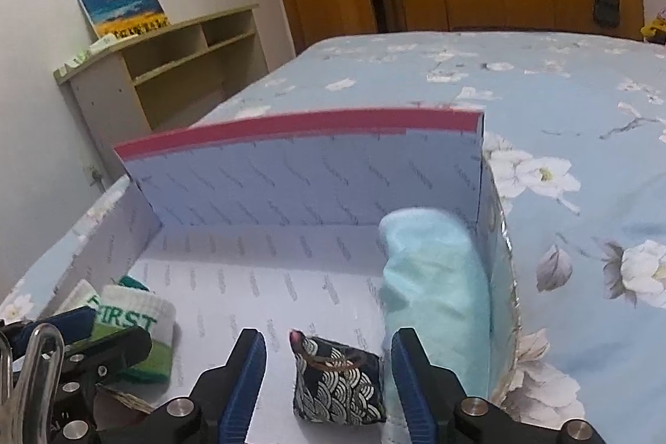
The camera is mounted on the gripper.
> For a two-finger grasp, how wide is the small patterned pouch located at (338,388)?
Just about 3.5 cm.
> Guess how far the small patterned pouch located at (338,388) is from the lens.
About 13.7 cm.
